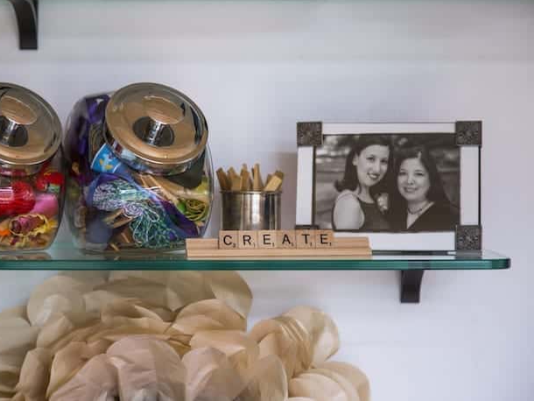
how wide the glass jar seen at (138, 169) is?
[1] 0.14 meters [2] 0.26 meters [3] 0.46 meters
Answer: [1] 0.14 meters
The gold metal jar lid seen at (155, 128) — how wide is it in reality?
[1] 0.21 meters [2] 0.11 meters
Answer: [2] 0.11 meters
Judging true size rather than image size, which is larger, the photo of two women seen at (388, 183) or the picture frame seen at (396, 182)?
[1] the photo of two women [2] the picture frame
Answer: [2] the picture frame
